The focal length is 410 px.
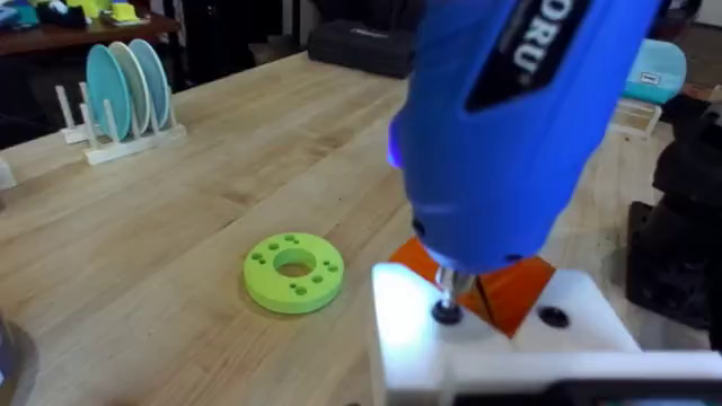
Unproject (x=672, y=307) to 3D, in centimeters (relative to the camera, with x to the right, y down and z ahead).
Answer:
(29.2, 9.3, 38.1)

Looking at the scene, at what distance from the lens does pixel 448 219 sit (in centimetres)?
9.5

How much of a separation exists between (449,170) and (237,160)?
486 millimetres

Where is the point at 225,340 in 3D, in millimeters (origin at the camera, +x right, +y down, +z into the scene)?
(-104, 104, 321)

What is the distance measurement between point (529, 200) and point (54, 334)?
36.1cm

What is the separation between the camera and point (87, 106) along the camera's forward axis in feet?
1.709

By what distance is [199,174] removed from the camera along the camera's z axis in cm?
50.4

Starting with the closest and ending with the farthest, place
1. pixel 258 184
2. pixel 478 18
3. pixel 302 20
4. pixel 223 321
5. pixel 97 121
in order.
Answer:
1. pixel 478 18
2. pixel 223 321
3. pixel 258 184
4. pixel 97 121
5. pixel 302 20

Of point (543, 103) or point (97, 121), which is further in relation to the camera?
point (97, 121)

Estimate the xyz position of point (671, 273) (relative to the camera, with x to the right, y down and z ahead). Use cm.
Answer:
(30.9, 6.5, 40.4)

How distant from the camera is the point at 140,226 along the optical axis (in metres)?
0.418

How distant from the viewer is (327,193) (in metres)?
0.497

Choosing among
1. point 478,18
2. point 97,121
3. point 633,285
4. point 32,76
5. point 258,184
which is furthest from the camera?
point 32,76

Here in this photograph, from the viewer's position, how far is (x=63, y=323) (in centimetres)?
32.0

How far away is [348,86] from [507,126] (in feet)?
2.464

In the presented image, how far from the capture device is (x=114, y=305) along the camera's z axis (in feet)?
1.107

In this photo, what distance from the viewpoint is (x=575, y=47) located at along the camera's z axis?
0.244ft

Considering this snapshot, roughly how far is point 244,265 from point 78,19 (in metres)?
1.295

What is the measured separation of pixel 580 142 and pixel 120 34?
1.538m

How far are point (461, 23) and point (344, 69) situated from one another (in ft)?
2.753

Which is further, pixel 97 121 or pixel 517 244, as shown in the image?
pixel 97 121

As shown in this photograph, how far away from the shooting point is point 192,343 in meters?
0.316

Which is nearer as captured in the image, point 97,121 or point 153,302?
point 153,302
